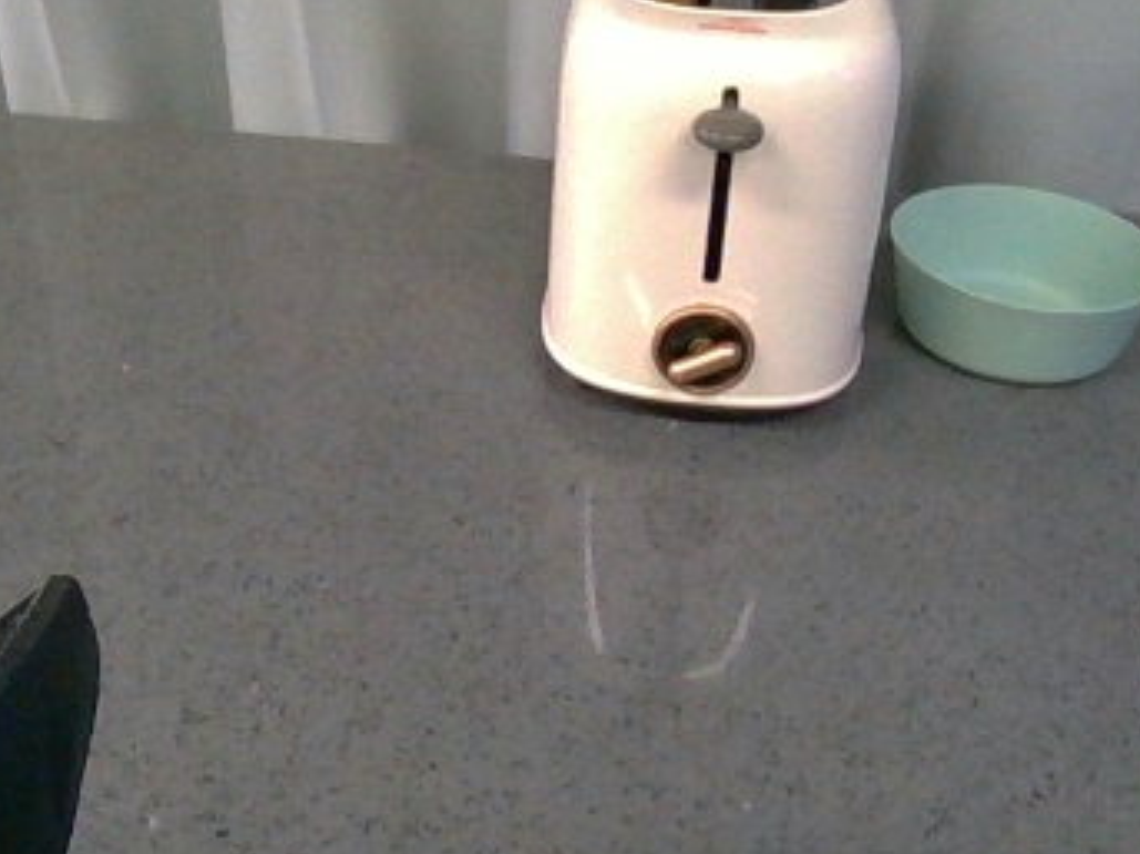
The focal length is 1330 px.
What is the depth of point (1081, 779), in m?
0.393
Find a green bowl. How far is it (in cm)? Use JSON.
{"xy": [1038, 254], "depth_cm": 64.8}
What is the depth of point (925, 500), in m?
0.507
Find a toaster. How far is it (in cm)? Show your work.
Location: (729, 121)
Endpoints: (558, 138), (885, 171)
Span in pixels = sqrt((885 - 558)^2 + (171 - 138)^2) = 329 px
Real span ≈ 12.2 cm
Distance = focal length * real span / span in pixels = 1330 * 12.2 / 329 = 49.3 cm
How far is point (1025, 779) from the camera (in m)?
0.392
